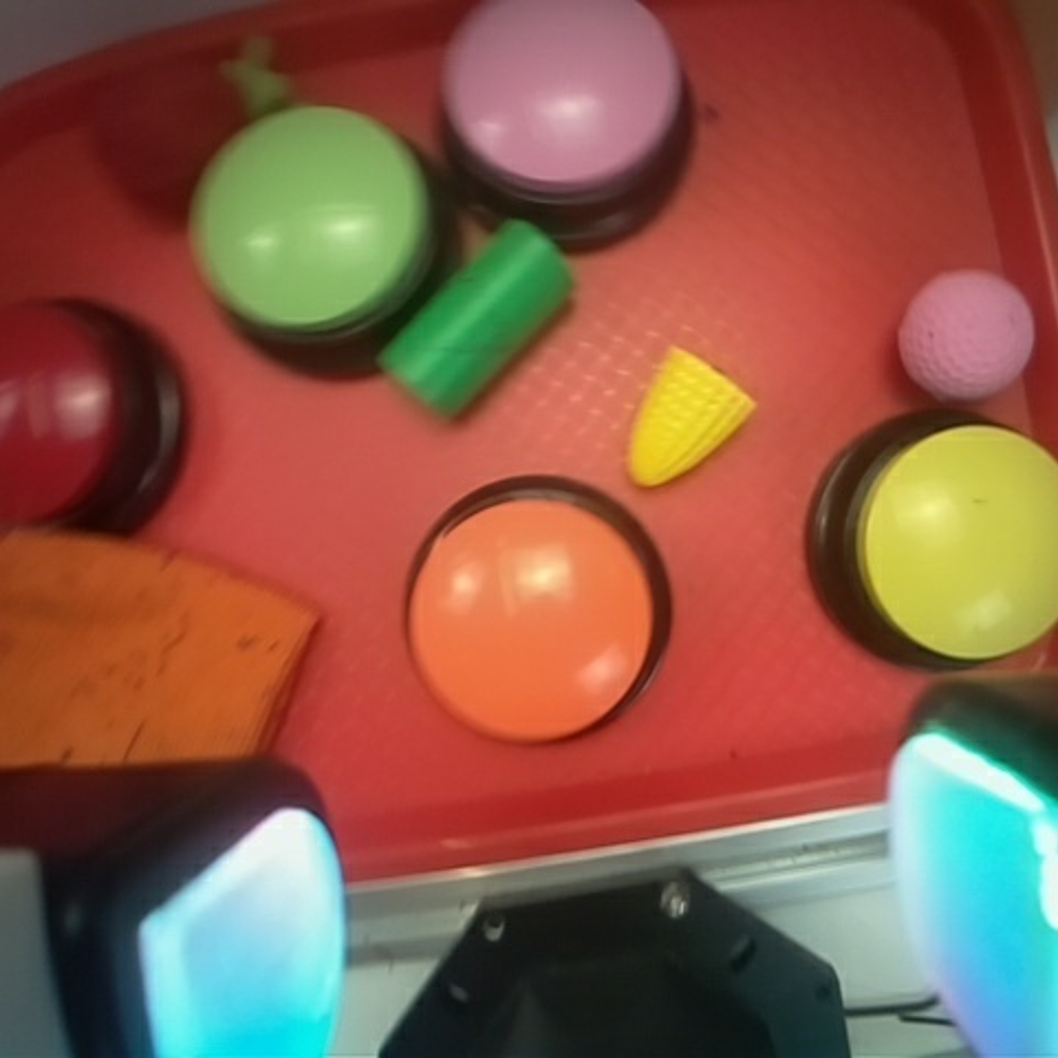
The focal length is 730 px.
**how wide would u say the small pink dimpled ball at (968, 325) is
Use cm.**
3.9 cm wide.

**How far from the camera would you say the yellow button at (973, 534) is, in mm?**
I'd say 211 mm.

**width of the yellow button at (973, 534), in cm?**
Something like 6.8 cm.

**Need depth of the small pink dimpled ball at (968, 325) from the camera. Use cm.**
About 21.3 cm.

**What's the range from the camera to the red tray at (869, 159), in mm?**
Roughly 247 mm from the viewpoint.

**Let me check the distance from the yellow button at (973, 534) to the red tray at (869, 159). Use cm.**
I'd say 13.7 cm.

